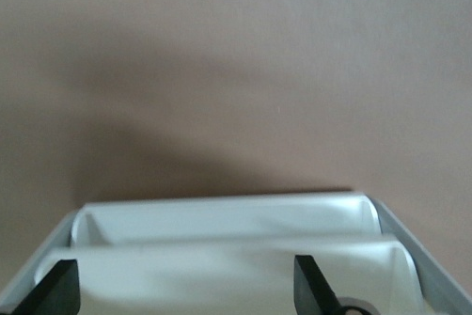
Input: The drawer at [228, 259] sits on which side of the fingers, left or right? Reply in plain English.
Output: Right for the drawer at [228, 259].
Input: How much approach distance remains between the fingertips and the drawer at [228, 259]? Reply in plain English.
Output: Something like 3.6 inches.
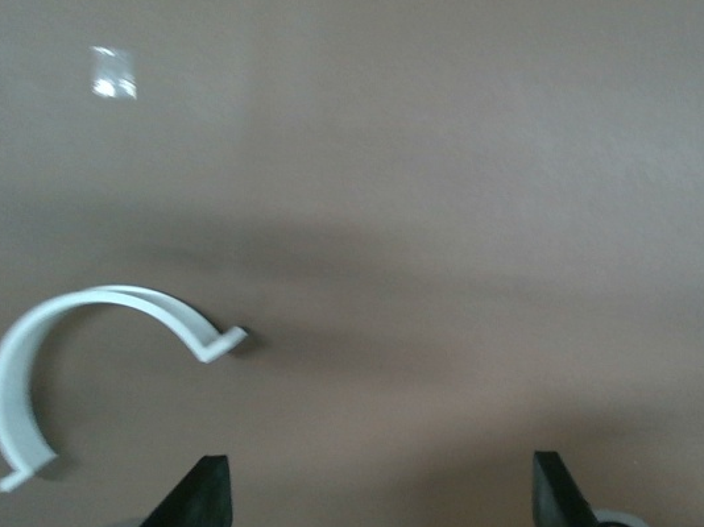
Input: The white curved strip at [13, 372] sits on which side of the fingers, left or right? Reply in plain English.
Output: Left for the white curved strip at [13, 372].
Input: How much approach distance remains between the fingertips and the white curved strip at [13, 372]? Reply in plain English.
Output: Something like 7.3 inches.
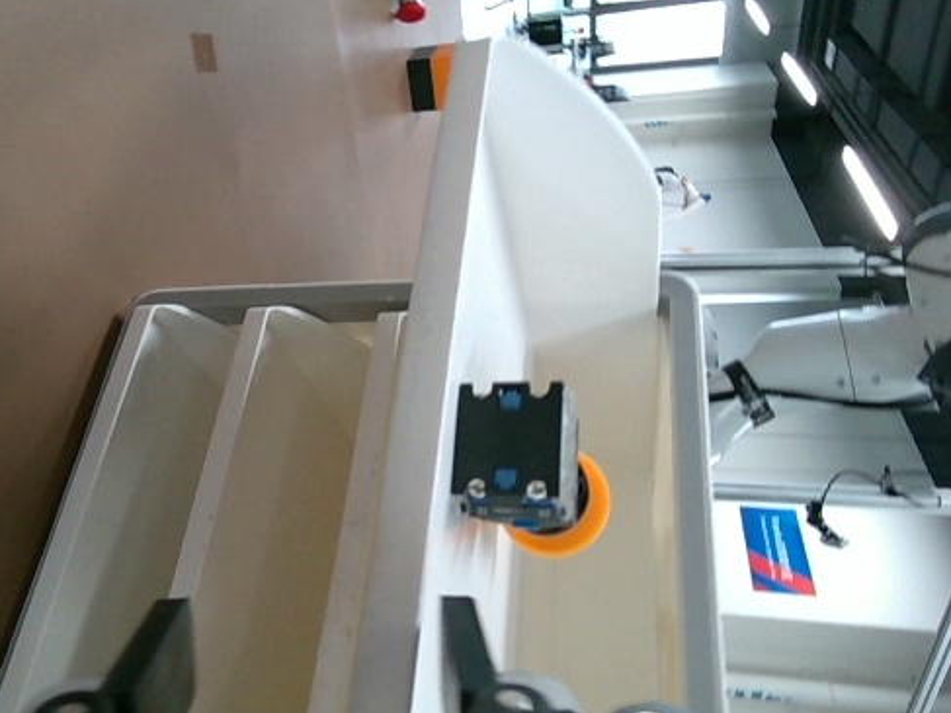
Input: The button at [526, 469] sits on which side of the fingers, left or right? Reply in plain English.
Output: Right for the button at [526, 469].
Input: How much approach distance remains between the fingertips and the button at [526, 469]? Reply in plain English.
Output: Something like 1.7 inches.
